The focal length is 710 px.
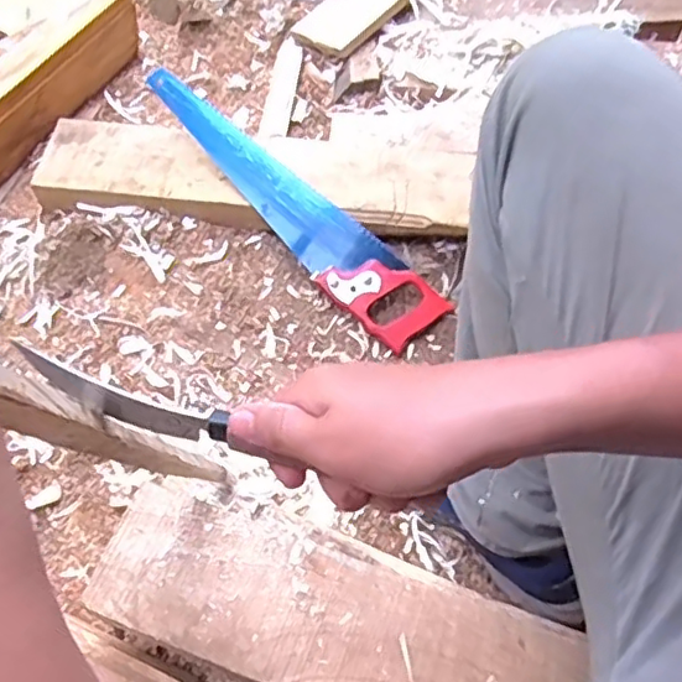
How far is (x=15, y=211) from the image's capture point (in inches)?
36.33

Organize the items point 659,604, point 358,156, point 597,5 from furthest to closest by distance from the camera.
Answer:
point 597,5
point 358,156
point 659,604

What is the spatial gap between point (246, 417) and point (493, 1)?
37.20 inches

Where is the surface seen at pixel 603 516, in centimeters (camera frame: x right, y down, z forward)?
(16.9, 11.3, 46.2)

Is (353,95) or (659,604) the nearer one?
(659,604)

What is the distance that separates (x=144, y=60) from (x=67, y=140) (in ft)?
0.828

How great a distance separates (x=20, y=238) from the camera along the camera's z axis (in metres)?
0.896

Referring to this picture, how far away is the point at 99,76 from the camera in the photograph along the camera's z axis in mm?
1018

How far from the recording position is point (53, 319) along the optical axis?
83.7cm

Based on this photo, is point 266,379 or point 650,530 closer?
point 650,530

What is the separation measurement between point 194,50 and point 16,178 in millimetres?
345

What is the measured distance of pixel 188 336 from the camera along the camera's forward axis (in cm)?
82.4

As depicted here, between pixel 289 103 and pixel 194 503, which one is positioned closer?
pixel 194 503

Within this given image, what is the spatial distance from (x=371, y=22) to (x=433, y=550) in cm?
76.7

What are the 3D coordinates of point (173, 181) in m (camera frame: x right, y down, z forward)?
(-0.207, -0.197, 0.875)

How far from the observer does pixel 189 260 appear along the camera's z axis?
2.888ft

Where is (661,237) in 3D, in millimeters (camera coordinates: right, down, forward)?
(179, -58, 401)

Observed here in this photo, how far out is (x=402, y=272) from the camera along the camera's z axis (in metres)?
0.842

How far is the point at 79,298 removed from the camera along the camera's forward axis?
0.845 m

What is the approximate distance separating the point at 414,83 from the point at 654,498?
736 mm

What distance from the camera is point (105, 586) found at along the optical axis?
0.582 m

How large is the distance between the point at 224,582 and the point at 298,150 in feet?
1.765

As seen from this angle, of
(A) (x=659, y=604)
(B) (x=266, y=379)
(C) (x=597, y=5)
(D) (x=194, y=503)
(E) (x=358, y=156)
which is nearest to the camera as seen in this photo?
(A) (x=659, y=604)
